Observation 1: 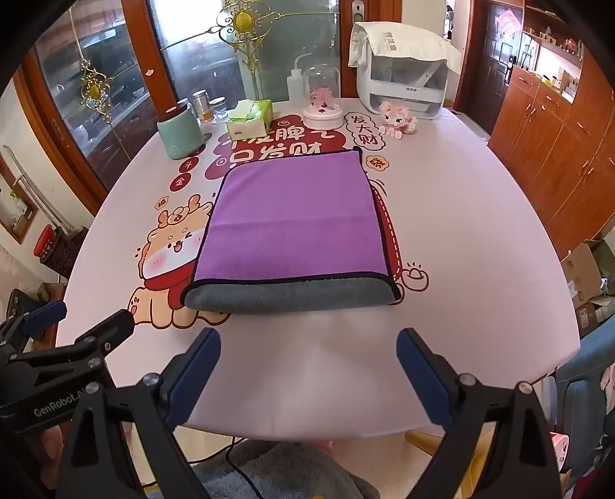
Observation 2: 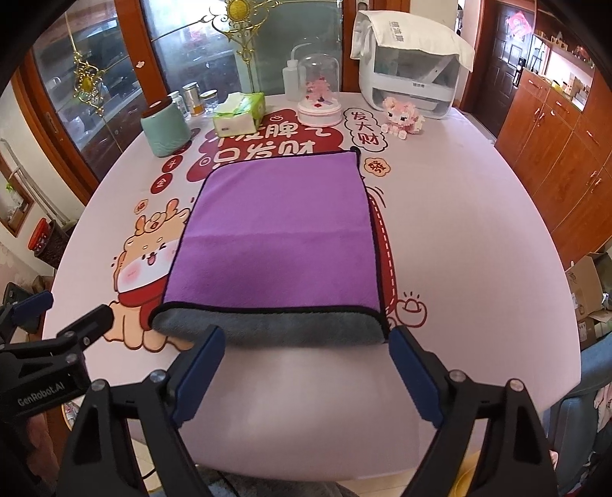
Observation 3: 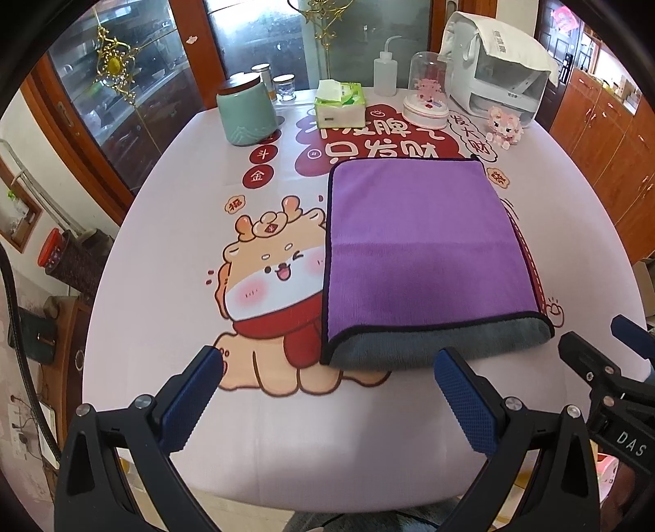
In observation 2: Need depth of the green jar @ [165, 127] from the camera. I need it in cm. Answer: 40.0 centimeters
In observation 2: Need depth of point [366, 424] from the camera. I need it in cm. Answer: 20.2 centimeters
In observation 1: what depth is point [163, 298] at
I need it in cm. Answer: 31.7 centimeters
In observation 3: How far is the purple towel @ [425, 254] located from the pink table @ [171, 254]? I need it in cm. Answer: 36.5 centimeters
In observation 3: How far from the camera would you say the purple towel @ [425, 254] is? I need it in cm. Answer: 29.6 centimeters
